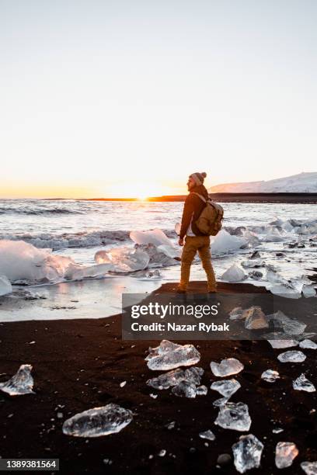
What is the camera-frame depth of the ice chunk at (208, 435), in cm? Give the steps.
Edge pixels: (198, 435), (214, 435)
Actual span parallel to the image plane ~ 9.4 cm
Span in the image = 214 - 198 = 16 px
Focal length ~ 360 px
Distance = focal length * actual span / span in the image = 360 * 9.4 / 16 = 211.5 cm
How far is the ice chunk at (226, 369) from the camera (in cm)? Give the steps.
Edge pixels: (211, 371), (242, 364)
Actual span parallel to the image plane ~ 25.9 cm
Span in the image = sqrt((242 - 211)**2 + (371 - 364)**2) = 32 px
Distance = focal length * actual span / span in the image = 360 * 25.9 / 32 = 291.4 cm
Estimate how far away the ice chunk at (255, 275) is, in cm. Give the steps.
Edge pixels: (249, 275), (262, 275)
Actual span parallel to the image plane ~ 24.5 cm
Span in the image = 262 - 249 = 13 px
Distance = focal length * actual span / span in the image = 360 * 24.5 / 13 = 678.5 cm
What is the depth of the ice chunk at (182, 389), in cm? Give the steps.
Edge pixels: (172, 388), (196, 393)
Actual span parallel to the image plane ~ 17.7 cm
Span in the image = sqrt((196 - 172)**2 + (393 - 388)**2) = 25 px
Distance = focal length * actual span / span in the image = 360 * 17.7 / 25 = 254.9 cm
